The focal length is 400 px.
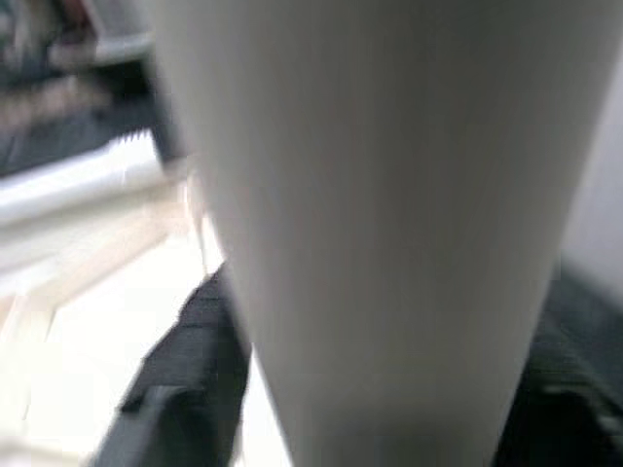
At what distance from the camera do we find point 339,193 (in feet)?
0.14

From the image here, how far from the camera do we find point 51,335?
0.27m

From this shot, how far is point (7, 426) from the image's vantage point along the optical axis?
0.21 m

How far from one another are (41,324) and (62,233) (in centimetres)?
7.9

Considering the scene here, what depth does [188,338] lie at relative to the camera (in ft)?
0.22

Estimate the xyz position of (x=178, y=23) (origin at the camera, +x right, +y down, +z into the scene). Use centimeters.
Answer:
(-1.4, -2.1, 3.9)

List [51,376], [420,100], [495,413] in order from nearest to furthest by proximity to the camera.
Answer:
[420,100] → [495,413] → [51,376]

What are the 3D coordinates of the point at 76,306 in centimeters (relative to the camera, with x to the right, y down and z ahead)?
(-17.0, 5.6, 28.1)

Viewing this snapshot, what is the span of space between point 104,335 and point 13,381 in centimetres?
5.4

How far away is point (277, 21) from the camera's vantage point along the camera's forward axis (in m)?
0.04

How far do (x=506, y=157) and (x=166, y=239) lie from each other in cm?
31.5

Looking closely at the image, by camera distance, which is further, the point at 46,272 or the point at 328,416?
the point at 46,272

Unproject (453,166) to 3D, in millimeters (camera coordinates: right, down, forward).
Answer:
(14, -6, 40)

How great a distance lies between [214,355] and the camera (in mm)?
63

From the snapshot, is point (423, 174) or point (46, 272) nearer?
point (423, 174)

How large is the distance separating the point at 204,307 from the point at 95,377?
211 millimetres

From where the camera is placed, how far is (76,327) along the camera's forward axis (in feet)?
0.89

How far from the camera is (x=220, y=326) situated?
0.07 metres

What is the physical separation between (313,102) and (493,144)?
0.02m

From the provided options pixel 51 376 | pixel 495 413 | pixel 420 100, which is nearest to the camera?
pixel 420 100

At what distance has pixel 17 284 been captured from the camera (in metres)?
0.30

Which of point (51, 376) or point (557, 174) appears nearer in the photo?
point (557, 174)

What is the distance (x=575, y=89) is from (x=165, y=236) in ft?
1.05
